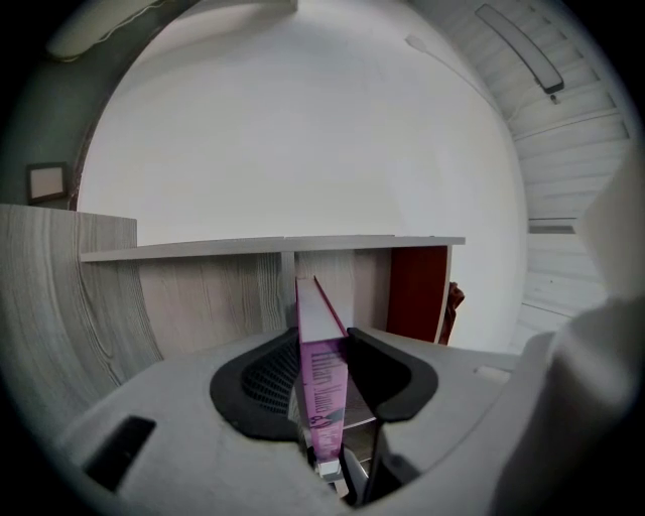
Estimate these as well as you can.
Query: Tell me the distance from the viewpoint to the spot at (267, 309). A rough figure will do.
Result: Somewhere near 23 cm.
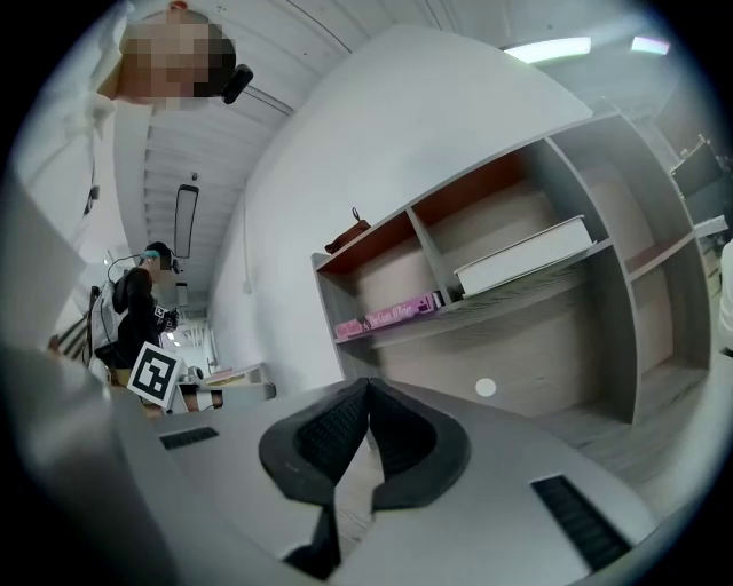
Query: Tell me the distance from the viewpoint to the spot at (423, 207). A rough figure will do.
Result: Somewhere near 34 cm.
